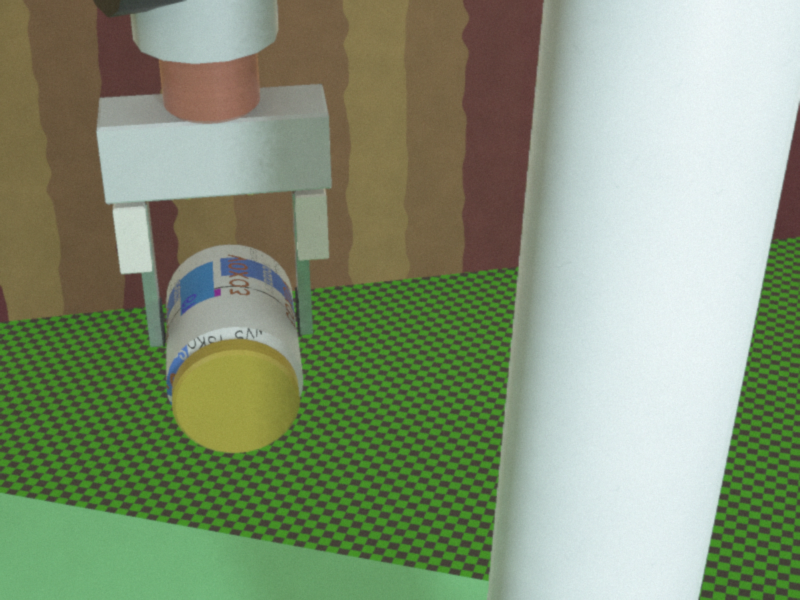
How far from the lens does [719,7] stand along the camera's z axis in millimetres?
388

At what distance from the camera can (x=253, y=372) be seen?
0.842 m

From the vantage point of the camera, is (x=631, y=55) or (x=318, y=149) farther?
(x=318, y=149)

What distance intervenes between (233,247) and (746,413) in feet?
5.970

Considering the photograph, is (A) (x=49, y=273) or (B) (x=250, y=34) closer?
(B) (x=250, y=34)

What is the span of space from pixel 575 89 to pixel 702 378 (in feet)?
0.333

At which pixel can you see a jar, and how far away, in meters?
(232, 349), 0.835 meters

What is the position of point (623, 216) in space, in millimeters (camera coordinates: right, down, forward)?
(63, -23, 426)

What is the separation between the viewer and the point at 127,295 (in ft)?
9.512

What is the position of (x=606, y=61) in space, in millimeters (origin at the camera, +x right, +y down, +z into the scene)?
(55, -64, 406)

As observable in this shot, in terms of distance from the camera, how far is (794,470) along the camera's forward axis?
8.024 ft

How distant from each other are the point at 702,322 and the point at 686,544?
0.094m

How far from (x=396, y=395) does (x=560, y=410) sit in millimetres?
2174

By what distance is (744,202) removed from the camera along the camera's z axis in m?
0.428

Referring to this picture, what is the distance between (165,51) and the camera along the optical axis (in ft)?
2.505

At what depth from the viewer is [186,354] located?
850 millimetres

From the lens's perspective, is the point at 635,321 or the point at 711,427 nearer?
the point at 635,321

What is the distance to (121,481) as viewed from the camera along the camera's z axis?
7.961 ft
